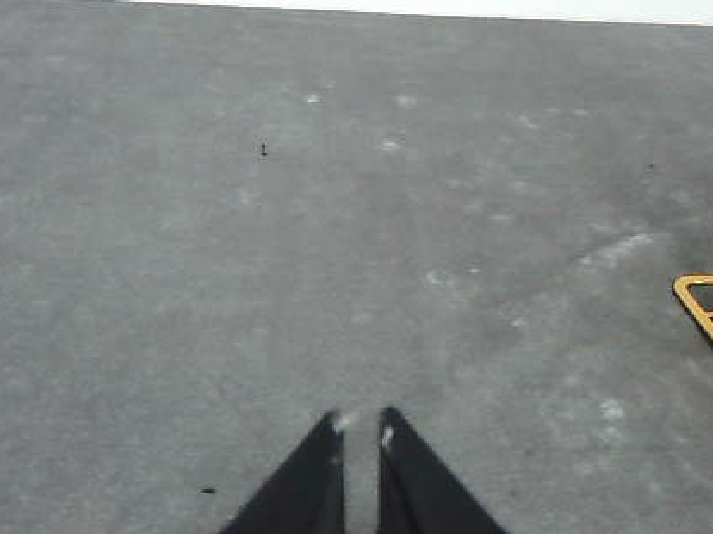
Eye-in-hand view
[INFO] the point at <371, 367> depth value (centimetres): 31.0
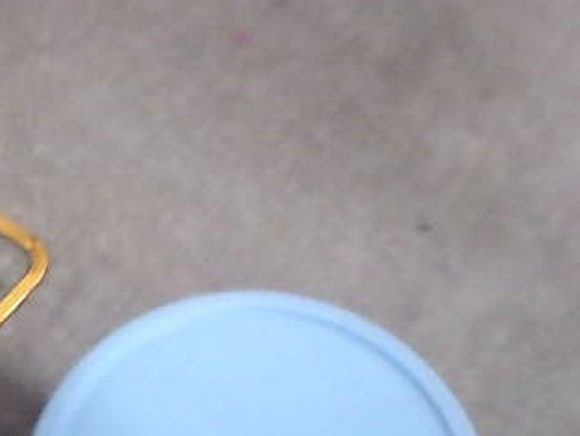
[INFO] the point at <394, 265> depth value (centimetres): 36.1
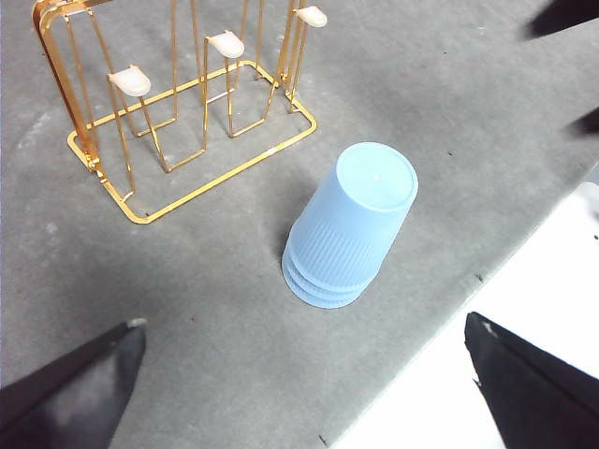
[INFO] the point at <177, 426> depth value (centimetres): 31.6
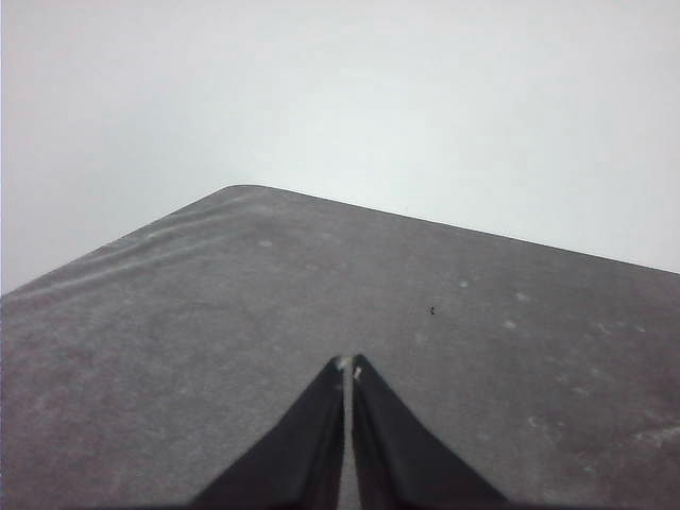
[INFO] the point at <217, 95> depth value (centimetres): 73.8
